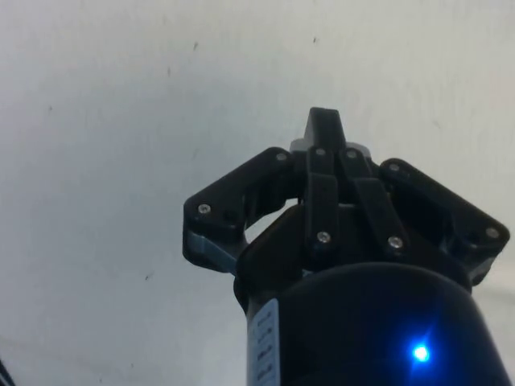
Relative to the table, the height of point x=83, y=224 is 0.0 centimeters.
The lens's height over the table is 41.8 centimeters.
